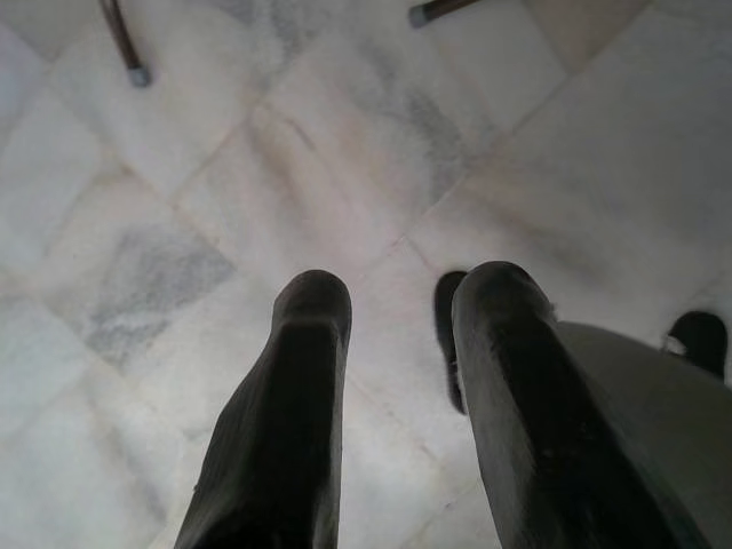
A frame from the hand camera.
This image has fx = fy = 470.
How much distance separates the camera from point [389, 79] (millimeters)?
Answer:
Roughly 585 mm.
How far does the pale tiled floor near [172, 207] lie from the point of view of this shot (millimeters)?
Answer:
Roughly 622 mm.
For this image, determine the depth of point [255, 180]. Answer in millimeters.
Answer:
Roughly 609 mm.
How far is point [92, 244] from me, looking through this camera (millimeters)?
Answer:
Roughly 637 mm.
Work out how far the pale tiled floor near [172, 207] is from point [92, 244]. Answer in millimeters.
Answer:
Roughly 127 mm.
Give me the depth of point [588, 261]. Answer in millimeters.
Answer:
Roughly 578 mm.
Is point [246, 37] in excess of 400 mm from the lens? Return a boolean.
Answer:
True
If I'm looking through this camera, how far away is point [447, 26] (millimeters)?
Answer:
Roughly 574 mm.
